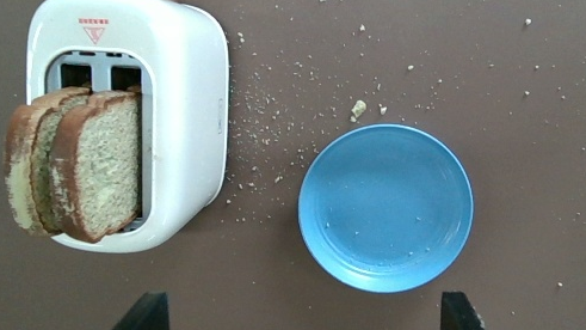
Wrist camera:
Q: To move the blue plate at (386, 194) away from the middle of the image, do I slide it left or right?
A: right
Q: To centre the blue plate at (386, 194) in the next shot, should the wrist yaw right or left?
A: right
